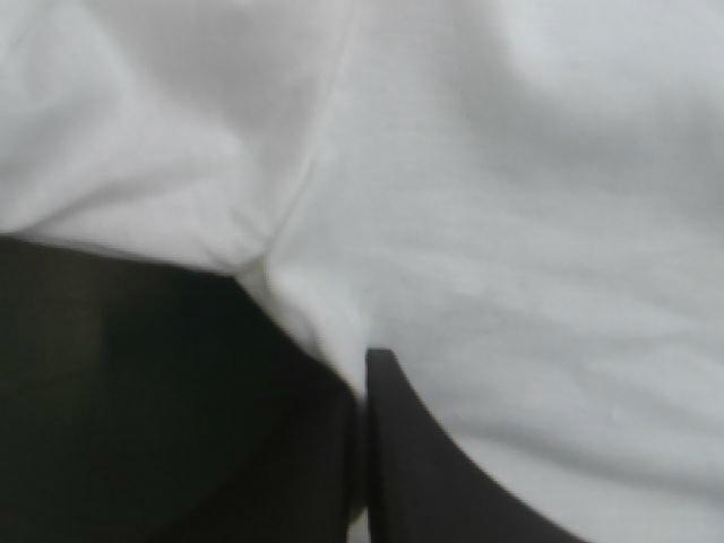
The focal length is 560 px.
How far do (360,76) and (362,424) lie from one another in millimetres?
68

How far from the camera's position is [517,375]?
0.403ft

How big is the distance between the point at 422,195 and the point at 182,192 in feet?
0.157

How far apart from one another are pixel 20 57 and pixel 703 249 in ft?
0.464

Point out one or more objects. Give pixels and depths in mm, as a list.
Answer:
- T-shirt [509,204]: 116 mm

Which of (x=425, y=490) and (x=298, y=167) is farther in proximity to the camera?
(x=298, y=167)

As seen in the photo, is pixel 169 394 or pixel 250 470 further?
pixel 169 394

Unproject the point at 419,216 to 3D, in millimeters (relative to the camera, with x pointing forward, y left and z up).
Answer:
(115, -13, 6)

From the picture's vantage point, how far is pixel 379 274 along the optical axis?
0.380 feet

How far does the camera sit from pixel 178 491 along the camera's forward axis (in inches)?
4.93

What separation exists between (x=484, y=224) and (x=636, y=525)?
0.083 m

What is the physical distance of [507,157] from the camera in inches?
4.49

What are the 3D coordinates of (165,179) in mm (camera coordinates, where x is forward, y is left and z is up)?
(109, 37, 13)

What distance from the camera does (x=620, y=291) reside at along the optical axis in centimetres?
12.1

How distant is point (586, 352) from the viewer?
0.123 meters

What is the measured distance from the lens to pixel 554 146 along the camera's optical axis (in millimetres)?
113

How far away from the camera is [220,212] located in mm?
111
